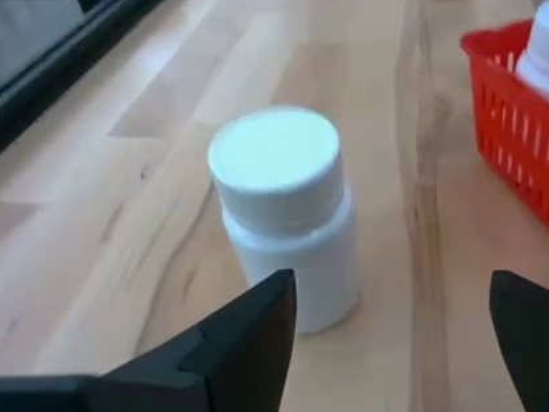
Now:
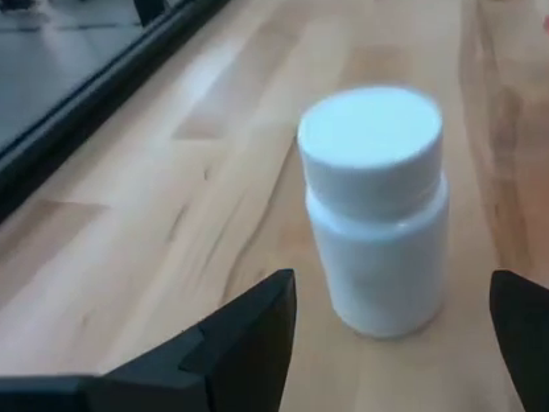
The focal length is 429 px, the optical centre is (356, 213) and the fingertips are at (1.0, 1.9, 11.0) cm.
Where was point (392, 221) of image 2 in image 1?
[300, 234]
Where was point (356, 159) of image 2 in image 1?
[259, 184]
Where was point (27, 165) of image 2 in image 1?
out of view
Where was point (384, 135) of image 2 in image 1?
[287, 160]
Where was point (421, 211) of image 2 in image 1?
[326, 226]
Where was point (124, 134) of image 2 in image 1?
[60, 130]
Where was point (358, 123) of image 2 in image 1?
[264, 148]
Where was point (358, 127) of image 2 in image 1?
[264, 152]
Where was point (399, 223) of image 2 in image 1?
[307, 236]
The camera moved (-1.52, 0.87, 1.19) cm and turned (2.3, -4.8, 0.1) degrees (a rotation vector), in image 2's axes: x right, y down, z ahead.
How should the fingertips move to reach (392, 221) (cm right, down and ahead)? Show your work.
In image 1: (300, 234)
Lens distortion: small
Without the rotation = (300, 234) rotated by (-2.3, 4.8, -0.1) degrees = (336, 251)
Parallax in x = 336 - 392 = -56 px
Pixels from centre = 336 - 356 = -20 px
Depth = (focal length · move right - pixels from centre · move ahead) / parallax = (429 · (-1.52) - (-20) · 1.19) / (-56) = (-652.08 - (-23.8)) / (-56) = -628.28 / (-56) = 11.2 cm
Right of the camera = (x - centre x) · depth / focal length = (392 - 356) · 11.2 / 429 = 0.9 cm
Down from the camera = (y - centre y) · depth / focal length = (221 - 213) · 11.2 / 429 = 0.2 cm
Offset = (right, down, depth) - fingertips = (0.9, 0.2, 11.2) - (1.0, 1.9, 11.0) = (-0.1, -1.7, 0.2) cm
If I closed now, would that point be between the fingertips? maybe
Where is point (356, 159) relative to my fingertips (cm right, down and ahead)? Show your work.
In image 1: (259, 184)
Lens distortion: small
Without the rotation = (259, 184) rotated by (-2.3, 4.8, -0.1) degrees = (296, 202)
Parallax in x = 296 - 356 = -60 px
Pixels from centre = 296 - 356 = -60 px
Depth = (focal length · move right - pixels from centre · move ahead) / parallax = (429 · (-1.52) - (-60) · 1.19) / (-60) = (-652.08 - (-71.4)) / (-60) = -580.68 / (-60) = 9.7 cm
Right of the camera = (x - centre x) · depth / focal length = (356 - 356) · 9.7 / 429 = 0.0 cm
Down from the camera = (y - centre y) · depth / focal length = (159 - 213) · 9.7 / 429 = -1.2 cm
Offset = (right, down, depth) - fingertips = (0.0, -1.2, 9.7) - (1.0, 1.9, 11.0) = (-1.0, -3.1, -1.3) cm
If I closed now, would that point be between the fingertips? no
